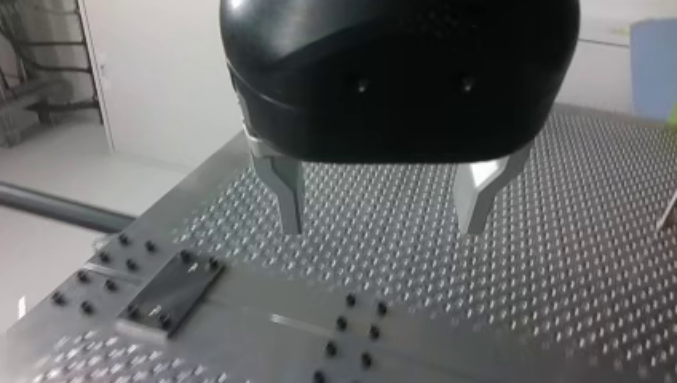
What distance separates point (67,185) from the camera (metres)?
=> 1.799 metres, roughly.
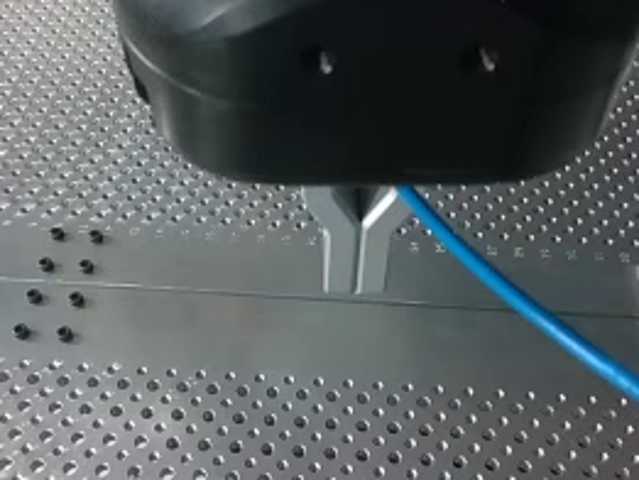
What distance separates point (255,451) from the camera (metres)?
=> 0.465 metres, roughly.
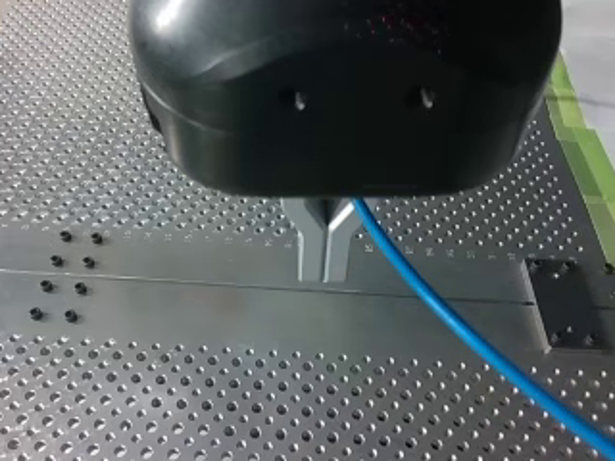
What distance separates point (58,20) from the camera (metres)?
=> 0.816 metres, roughly.
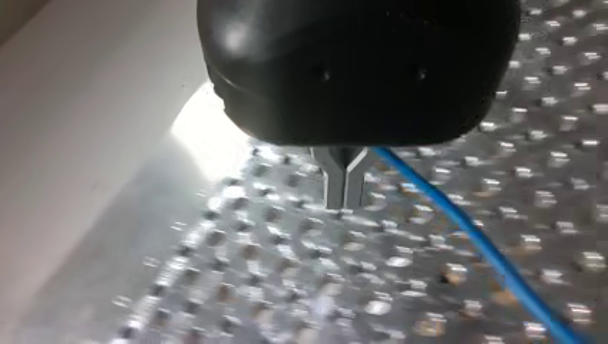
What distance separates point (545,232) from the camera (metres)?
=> 0.161 metres, roughly.
